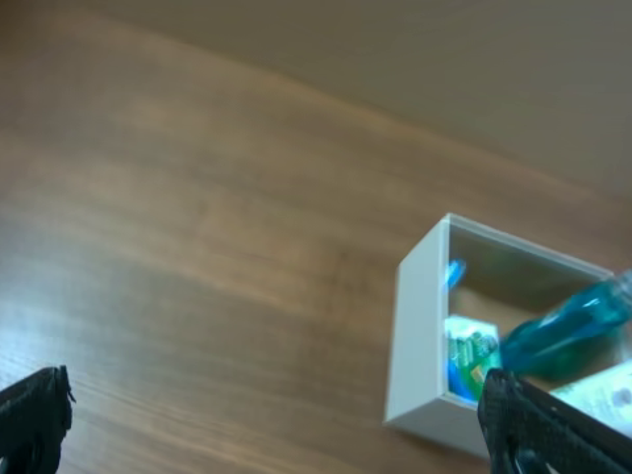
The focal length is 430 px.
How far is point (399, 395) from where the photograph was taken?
39.6 cm

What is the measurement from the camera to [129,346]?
0.370 meters

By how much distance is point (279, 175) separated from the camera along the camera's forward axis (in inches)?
21.41

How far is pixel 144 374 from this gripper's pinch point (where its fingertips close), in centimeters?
31.3

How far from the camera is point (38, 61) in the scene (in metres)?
0.537

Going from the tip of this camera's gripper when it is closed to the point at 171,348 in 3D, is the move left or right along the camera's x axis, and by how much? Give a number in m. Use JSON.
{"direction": "left", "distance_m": 0.123}

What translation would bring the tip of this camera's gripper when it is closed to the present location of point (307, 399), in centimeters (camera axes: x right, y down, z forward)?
(0.1, 11.6, 29.9)

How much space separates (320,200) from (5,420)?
481mm

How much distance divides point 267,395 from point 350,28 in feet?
1.597

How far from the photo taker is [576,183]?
2.384 feet

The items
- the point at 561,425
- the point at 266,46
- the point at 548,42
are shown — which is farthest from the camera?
the point at 266,46

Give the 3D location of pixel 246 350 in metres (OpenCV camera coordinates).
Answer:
(-0.066, 0.108, 0.402)

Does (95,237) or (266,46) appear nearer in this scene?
(95,237)

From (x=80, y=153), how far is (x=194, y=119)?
0.498ft

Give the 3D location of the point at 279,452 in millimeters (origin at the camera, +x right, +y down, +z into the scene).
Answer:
(-31, 184, 361)

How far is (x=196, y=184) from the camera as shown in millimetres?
496

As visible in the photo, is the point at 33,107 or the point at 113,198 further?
the point at 33,107

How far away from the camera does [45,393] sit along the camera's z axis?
81mm

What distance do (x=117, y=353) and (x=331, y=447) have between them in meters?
0.206

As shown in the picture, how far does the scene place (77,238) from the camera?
41.2cm

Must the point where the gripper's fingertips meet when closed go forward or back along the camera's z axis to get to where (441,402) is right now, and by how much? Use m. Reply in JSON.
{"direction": "forward", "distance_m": 0.238}

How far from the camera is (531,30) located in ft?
1.848

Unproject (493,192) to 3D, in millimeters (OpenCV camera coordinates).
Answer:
(257, -65, 649)

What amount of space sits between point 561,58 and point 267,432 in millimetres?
583

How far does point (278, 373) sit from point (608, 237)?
554mm

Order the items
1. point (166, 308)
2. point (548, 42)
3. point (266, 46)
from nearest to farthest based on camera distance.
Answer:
point (166, 308) < point (548, 42) < point (266, 46)

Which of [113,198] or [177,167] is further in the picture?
[177,167]
